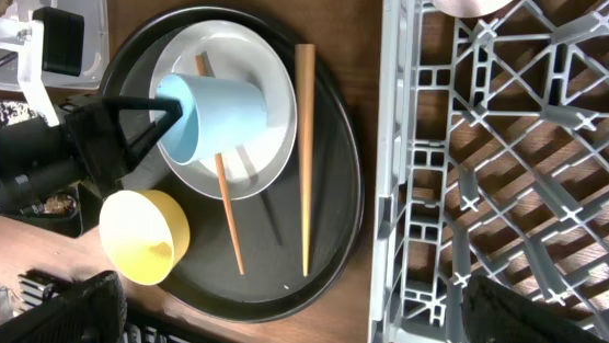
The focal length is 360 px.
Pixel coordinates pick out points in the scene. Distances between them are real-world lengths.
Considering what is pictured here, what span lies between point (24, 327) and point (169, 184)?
0.40 m

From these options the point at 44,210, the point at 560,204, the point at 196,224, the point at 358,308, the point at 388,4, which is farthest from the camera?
the point at 44,210

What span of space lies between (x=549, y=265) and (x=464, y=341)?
0.295 ft

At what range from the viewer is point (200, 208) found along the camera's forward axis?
43.6cm

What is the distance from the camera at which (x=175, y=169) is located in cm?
41.1

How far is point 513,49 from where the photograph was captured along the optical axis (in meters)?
0.27

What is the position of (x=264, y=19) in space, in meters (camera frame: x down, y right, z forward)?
(-0.143, -0.038, 0.329)

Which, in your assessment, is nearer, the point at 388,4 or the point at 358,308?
the point at 388,4

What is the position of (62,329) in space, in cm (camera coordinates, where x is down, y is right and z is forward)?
(3.2, -4.9, 7.0)

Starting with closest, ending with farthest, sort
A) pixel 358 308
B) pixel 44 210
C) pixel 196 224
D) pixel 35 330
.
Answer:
pixel 35 330 < pixel 358 308 < pixel 196 224 < pixel 44 210

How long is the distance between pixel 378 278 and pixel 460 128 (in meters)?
0.14

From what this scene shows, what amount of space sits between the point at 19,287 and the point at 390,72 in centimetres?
77.8

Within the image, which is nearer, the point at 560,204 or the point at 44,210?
the point at 560,204

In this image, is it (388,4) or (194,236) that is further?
(194,236)

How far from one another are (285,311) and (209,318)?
0.13 m

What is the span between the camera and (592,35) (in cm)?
23.6

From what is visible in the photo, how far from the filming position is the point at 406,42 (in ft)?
0.79

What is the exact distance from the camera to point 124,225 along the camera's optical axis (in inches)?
17.99

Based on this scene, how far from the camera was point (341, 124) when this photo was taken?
13.20 inches

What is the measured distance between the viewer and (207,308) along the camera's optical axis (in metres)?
0.45

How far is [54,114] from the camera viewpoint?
24.8 centimetres

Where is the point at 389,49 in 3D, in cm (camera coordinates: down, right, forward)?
(-7.5, 5.2, 21.8)

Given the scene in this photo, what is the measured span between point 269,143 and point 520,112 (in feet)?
0.74
